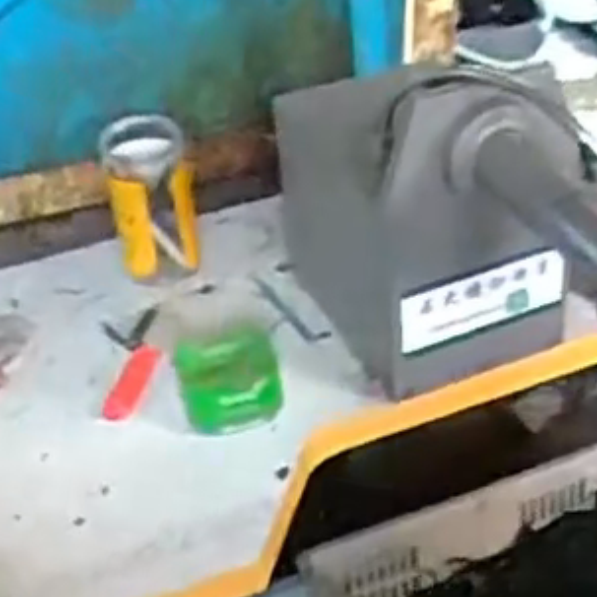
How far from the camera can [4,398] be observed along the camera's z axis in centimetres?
123.1

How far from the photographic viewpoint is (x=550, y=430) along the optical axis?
5.651 feet

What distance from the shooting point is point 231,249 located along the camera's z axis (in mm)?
1453

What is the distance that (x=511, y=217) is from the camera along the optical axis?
106.0 cm

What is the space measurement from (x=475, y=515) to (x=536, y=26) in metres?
1.074

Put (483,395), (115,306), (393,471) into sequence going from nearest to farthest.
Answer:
(483,395), (115,306), (393,471)

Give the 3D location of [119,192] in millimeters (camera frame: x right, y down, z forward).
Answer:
(-201, -118, 1333)

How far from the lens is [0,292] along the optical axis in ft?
4.629

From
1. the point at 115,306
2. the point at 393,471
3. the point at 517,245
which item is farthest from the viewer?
the point at 393,471

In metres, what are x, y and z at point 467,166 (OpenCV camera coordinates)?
(0.147, -0.114, 1.002)

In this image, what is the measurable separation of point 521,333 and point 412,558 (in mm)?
678

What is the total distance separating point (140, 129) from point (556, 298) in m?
0.517

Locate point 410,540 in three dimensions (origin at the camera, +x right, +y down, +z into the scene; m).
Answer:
(0.170, 0.368, 1.731)

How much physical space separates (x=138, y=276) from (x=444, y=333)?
0.426m

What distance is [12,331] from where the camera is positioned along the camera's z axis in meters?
1.332

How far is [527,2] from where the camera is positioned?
94.57 inches

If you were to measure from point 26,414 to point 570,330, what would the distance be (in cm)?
56.9

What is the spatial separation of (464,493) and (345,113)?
746 millimetres

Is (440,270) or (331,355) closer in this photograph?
(440,270)

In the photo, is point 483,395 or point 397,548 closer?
point 483,395

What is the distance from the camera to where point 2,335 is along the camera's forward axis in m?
1.324

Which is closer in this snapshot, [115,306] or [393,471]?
[115,306]

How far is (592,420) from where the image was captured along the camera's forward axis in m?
1.741
